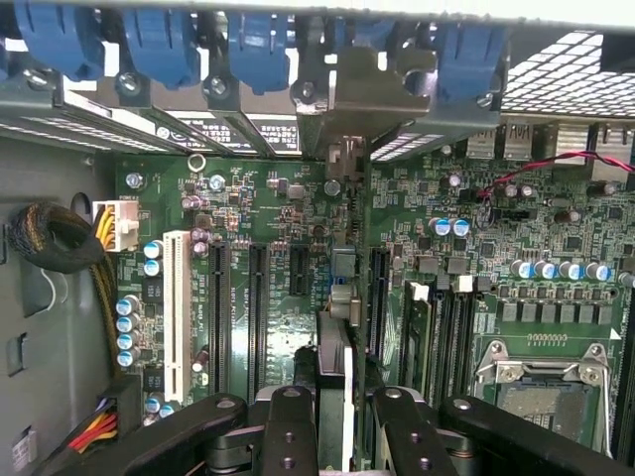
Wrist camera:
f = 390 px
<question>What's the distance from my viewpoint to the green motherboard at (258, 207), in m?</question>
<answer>0.201 m</answer>
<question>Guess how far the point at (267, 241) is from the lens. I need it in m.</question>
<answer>0.203 m</answer>
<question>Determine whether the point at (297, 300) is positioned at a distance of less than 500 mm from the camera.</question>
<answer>yes</answer>
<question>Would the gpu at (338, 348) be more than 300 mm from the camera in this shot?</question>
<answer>no</answer>
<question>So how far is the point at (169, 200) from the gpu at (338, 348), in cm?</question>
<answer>11.9 cm</answer>
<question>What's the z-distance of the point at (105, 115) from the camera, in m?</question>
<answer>0.107 m</answer>
